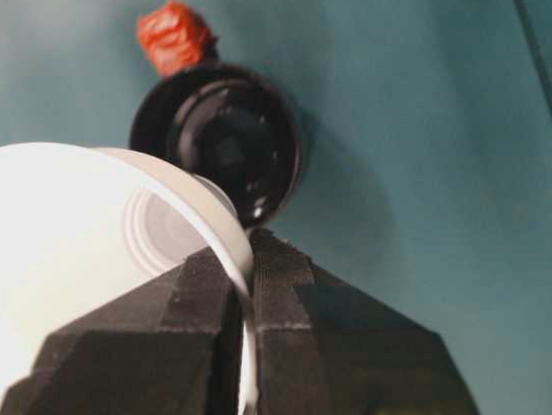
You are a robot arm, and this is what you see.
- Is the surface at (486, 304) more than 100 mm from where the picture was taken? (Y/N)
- Y
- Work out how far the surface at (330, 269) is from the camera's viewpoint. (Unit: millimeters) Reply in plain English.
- The camera sees the surface at (330, 269) at a depth of 325 mm.
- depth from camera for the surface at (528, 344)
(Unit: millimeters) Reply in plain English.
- Along the camera's viewing axis, the surface at (528, 344) is 316 mm out.
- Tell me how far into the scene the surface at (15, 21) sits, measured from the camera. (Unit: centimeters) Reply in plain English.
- The camera is separated from the surface at (15, 21) by 33.5 cm.
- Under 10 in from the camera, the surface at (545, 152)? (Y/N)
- N
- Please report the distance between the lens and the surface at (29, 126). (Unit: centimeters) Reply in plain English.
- The camera is separated from the surface at (29, 126) by 34.0 cm.
